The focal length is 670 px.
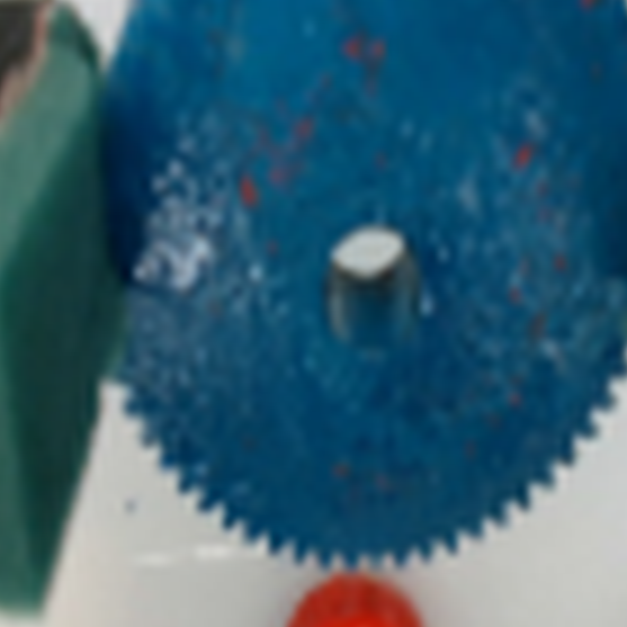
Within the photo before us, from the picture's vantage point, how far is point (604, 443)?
0.321 m

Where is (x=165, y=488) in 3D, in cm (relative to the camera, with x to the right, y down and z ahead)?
(-7.3, 8.6, 31.9)

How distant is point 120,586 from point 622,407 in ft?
0.917

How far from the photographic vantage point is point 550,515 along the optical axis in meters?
0.332

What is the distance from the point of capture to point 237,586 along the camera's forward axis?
340 mm

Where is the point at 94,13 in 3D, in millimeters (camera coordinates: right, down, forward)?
(-103, -141, 289)

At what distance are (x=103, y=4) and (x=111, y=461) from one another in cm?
21.9

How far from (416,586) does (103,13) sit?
0.332 metres

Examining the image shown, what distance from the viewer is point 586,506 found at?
13.05 inches

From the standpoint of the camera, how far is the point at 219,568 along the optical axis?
0.335 metres

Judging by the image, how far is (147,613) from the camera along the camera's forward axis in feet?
1.135

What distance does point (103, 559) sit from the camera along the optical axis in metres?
0.333

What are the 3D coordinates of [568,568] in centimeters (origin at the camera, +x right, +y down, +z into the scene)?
(14.3, 14.3, 34.7)

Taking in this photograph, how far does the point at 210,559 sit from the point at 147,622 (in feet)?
0.202

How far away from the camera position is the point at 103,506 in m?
0.322

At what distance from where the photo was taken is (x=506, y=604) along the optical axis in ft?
1.159
